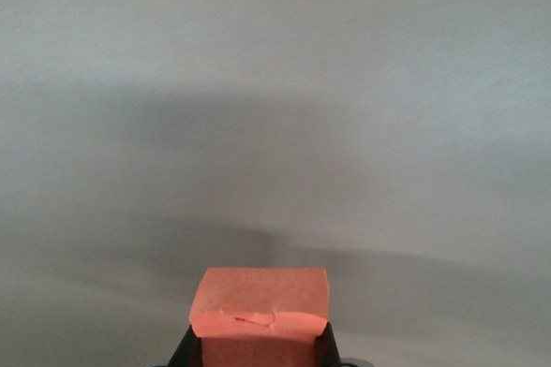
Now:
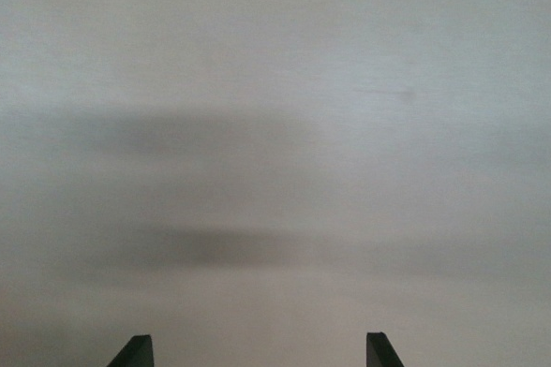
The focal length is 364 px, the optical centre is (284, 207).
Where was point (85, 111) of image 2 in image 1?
[261, 95]
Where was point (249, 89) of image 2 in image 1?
[464, 87]
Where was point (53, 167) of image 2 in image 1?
[213, 154]
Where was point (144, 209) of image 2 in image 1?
[306, 213]
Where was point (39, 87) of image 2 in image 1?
[215, 62]
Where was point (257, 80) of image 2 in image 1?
[476, 78]
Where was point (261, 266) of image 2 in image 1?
[430, 296]
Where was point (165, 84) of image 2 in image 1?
[361, 72]
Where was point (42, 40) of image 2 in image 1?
[229, 9]
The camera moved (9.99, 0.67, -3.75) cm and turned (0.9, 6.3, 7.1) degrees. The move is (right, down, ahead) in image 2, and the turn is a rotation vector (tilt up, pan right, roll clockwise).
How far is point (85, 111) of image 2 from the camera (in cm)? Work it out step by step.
Match in image 1: (261, 95)
Lens distortion: small
Without the rotation = (261, 95) rotated by (-0.9, -6.3, -7.1) degrees = (207, 106)
Shift in x = 207 - 85 = 122 px
Pixels from centre = 207 - 284 = -77 px
Depth = (focal length * move right - pixels from centre * move ahead) / shift = (364 * 9.99 - (-77) * (-3.75)) / 122 = (3636.36 - 288.75) / 122 = 3347.61 / 122 = 27.4 cm
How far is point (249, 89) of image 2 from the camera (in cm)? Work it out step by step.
Match in image 1: (464, 87)
Lens distortion: small
Without the rotation = (464, 87) rotated by (-0.9, -6.3, -7.1) degrees = (401, 81)
Shift in x = 401 - 249 = 152 px
Pixels from centre = 401 - 284 = 117 px
Depth = (focal length * move right - pixels from centre * move ahead) / shift = (364 * 9.99 - 117 * (-3.75)) / 152 = (3636.36 - (-438.75)) / 152 = 4075.11 / 152 = 26.8 cm
